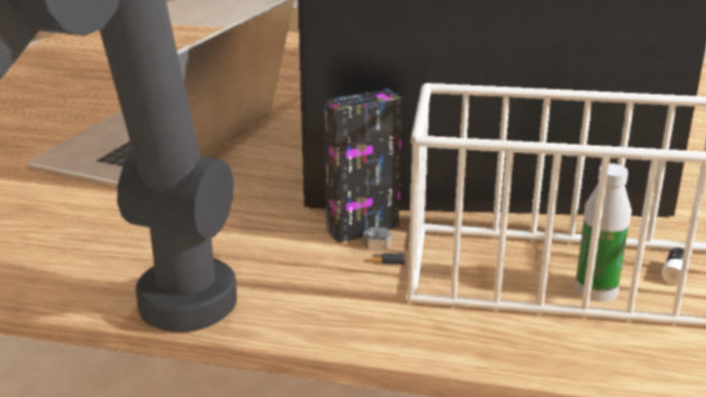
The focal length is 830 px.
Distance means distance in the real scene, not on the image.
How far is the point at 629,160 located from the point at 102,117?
903mm

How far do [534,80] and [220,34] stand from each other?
1.474 ft

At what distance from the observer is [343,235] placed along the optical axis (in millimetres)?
1089

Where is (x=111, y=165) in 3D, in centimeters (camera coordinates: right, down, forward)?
(-37.2, -5.1, 127.5)

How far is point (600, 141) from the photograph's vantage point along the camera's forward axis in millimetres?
1103

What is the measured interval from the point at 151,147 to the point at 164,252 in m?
0.134

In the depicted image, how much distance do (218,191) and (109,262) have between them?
0.243 metres

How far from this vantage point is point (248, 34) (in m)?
1.269

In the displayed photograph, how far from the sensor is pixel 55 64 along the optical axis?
5.724 ft

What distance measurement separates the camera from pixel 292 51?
182.1 cm

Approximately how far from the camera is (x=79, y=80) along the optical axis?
65.13 inches

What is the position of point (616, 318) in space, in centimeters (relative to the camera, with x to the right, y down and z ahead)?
(29.8, 13.6, 93.6)

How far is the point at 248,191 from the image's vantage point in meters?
1.223

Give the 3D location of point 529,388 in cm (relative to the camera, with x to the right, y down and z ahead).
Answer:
(17.8, 19.1, 84.1)

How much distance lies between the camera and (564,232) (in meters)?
1.114

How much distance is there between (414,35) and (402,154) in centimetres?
16.8

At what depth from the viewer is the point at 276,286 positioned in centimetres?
100.2

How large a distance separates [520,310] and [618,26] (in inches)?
14.99
